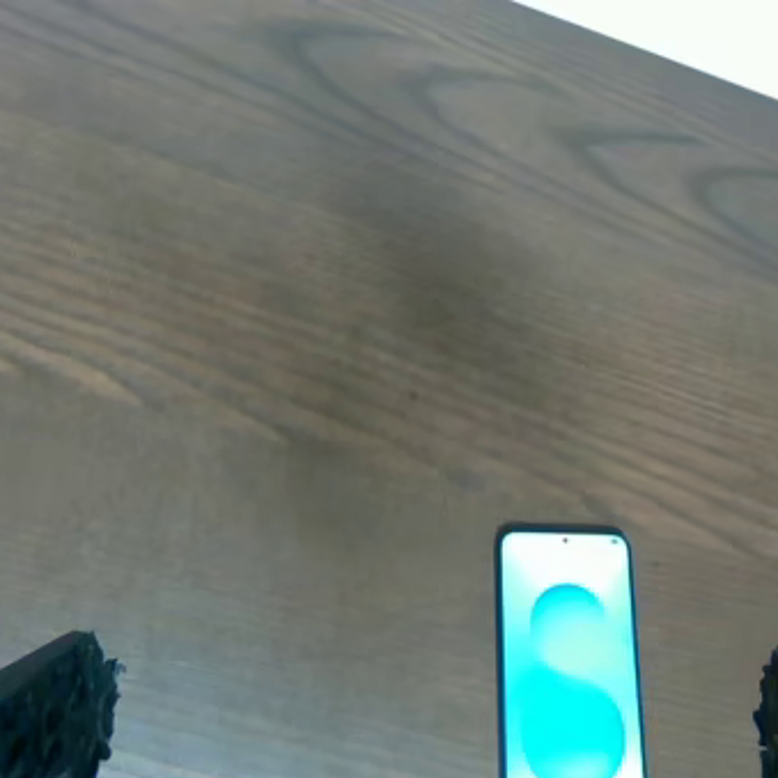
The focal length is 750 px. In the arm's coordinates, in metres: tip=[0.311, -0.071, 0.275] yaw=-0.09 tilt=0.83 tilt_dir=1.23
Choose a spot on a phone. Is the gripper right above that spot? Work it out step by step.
Phone: pixel (572, 767)
Where the gripper would land: (282, 676)
Gap right in the picture ≈ 0.144 m
Gap up in the picture ≈ -0.041 m
Picture right, in the arm's axes = (cos(yaw), sin(yaw)) = (cos(-0.09), sin(-0.09)) = (0.996, -0.090)
Picture up, in the arm's axes = (-sin(yaw), cos(yaw)) = (0.090, 0.996)
Move = gap right * picture right + gap up * picture up = 0.144 * (0.996, -0.090) + (-0.041) * (0.090, 0.996) = (0.140, -0.054) m
Goal = tip + move = (0.311, -0.071) + (0.140, -0.054) = (0.451, -0.125) m
Length of the move = sqrt(0.140^2 + (-0.054)^2) = 0.150 m
Lined up (within 0.02 m)? 0.150 >= 0.02, so no
